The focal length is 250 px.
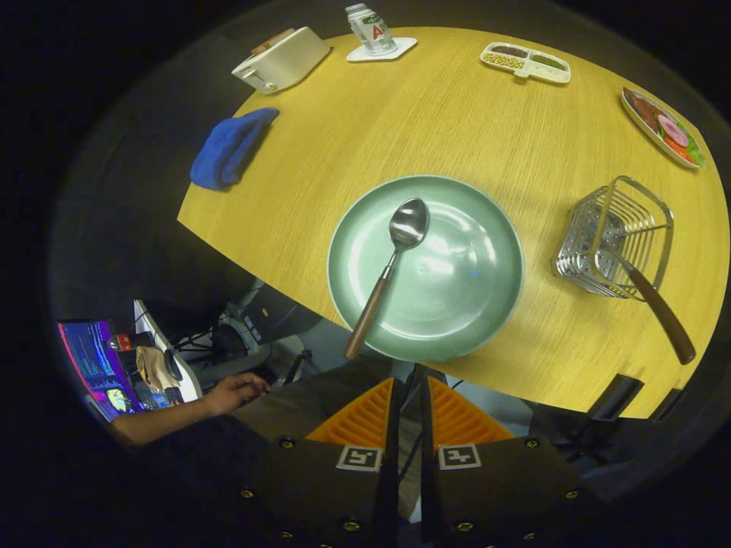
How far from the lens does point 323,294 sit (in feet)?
0.962

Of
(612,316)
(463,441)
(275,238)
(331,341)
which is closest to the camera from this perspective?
(463,441)

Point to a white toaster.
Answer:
[280,59]

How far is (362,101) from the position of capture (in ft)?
0.967

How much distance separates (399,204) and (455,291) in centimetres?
12.0

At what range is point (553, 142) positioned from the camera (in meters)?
0.189

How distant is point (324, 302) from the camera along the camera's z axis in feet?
0.955

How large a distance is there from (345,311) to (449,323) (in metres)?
0.105

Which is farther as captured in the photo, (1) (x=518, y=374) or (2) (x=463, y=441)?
(1) (x=518, y=374)

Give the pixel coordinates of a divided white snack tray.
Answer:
(526, 62)

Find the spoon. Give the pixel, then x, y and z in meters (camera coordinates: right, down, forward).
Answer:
[393, 262], at (0.027, -0.013, 0.243)

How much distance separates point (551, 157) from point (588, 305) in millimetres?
205

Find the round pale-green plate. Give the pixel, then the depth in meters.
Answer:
[484,304], 0.213 meters

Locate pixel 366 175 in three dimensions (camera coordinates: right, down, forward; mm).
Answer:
(-4, -141, 286)

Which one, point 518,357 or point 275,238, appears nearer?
point 518,357

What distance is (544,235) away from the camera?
0.659 ft

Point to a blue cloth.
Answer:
(229, 148)

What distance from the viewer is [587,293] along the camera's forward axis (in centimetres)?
17.4

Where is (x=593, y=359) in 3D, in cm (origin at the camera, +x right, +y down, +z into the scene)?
(23.7, 10.9, 15.9)

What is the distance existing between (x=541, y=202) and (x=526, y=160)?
6.5 cm

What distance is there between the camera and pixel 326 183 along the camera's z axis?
0.311 meters

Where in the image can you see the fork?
(655, 304)

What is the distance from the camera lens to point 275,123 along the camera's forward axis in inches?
14.37
